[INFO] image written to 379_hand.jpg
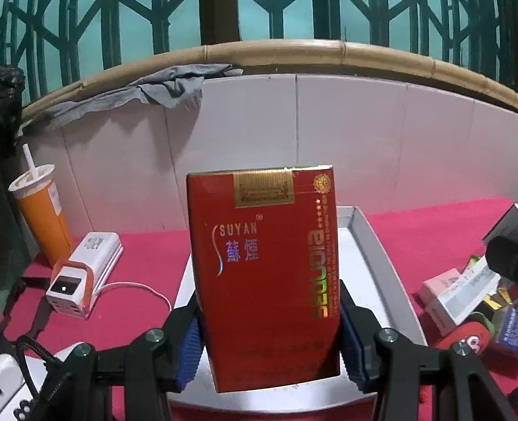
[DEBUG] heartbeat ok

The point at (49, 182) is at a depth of 301 millimetres.
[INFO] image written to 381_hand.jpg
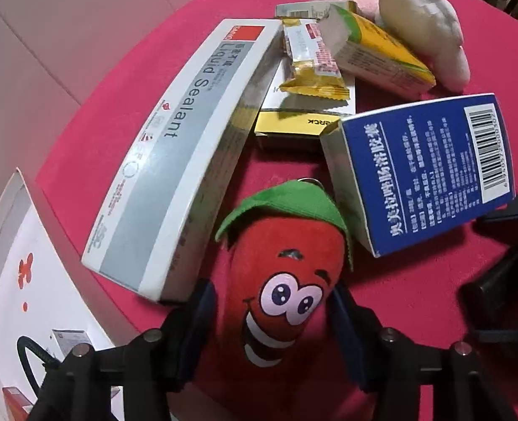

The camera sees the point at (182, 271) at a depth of 92 millimetres.
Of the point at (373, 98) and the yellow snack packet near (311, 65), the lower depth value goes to the yellow snack packet near (311, 65).
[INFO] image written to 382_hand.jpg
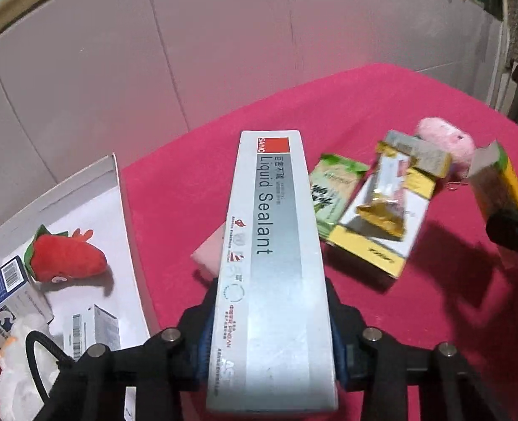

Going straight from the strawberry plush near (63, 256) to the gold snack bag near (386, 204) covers 257 millimetres.
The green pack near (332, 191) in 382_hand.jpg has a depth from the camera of 215 millimetres.
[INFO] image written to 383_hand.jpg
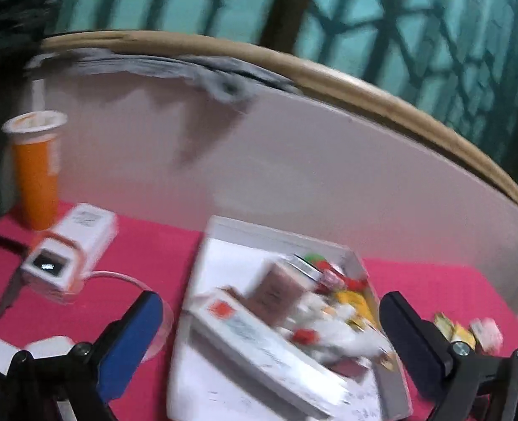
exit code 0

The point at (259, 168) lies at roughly 385 millimetres from the camera.
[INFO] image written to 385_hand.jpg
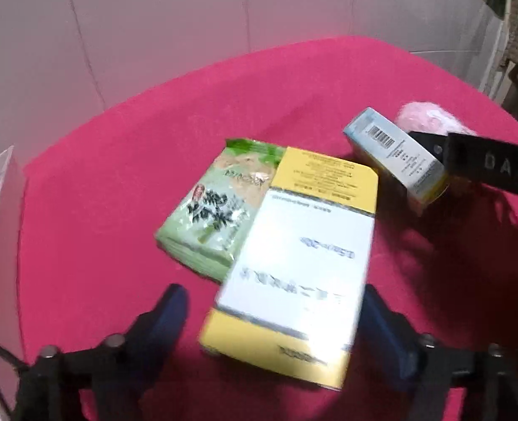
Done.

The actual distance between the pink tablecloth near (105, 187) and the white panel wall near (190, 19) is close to 207 millimetres.
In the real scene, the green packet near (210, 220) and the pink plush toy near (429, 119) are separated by 154 millimetres, point to point.
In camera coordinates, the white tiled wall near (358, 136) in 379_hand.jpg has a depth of 395 millimetres.
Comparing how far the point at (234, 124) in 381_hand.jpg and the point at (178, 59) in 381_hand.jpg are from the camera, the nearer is the point at (234, 124) in 381_hand.jpg.
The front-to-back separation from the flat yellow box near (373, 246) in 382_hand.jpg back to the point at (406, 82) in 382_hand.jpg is 220 millimetres.
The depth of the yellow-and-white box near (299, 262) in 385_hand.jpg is 105 millimetres.
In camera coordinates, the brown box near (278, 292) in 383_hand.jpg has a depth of 261 millimetres.
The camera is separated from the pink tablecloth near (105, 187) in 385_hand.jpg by 169 millimetres.
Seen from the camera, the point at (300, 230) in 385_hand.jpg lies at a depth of 115 millimetres.
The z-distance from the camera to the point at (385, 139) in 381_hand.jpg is 78 millimetres.
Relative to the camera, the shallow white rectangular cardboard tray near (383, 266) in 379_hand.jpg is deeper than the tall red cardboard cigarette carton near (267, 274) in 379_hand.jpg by 225 millimetres.
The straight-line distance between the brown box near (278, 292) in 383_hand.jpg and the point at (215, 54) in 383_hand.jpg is 316 millimetres.
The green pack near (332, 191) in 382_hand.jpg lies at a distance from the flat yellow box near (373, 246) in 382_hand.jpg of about 69 millimetres.
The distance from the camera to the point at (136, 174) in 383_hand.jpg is 366 millimetres.
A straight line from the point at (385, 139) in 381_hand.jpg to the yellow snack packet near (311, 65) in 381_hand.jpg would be 71 millimetres long.
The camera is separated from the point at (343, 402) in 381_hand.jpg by 98 millimetres.
